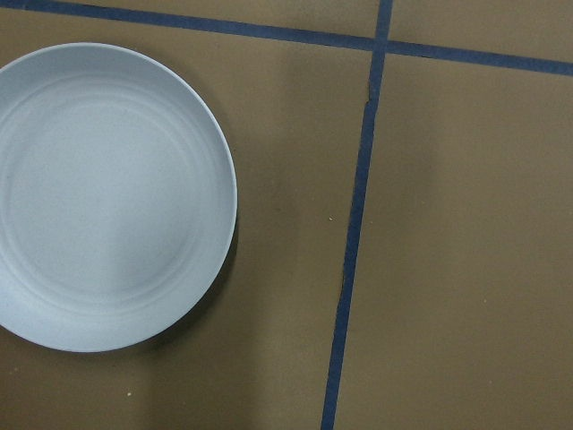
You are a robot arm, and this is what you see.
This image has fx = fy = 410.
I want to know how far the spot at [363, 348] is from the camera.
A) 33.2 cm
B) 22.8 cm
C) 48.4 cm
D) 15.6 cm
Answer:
A)
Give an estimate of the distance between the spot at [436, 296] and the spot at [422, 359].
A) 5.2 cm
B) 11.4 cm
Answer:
A)
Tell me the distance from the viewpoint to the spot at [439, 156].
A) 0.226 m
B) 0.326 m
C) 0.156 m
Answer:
B)
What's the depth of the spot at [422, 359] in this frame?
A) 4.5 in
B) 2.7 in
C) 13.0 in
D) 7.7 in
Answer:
C)
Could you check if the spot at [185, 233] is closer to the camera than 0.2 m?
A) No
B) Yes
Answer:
A)
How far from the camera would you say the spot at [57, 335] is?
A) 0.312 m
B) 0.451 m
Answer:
A)
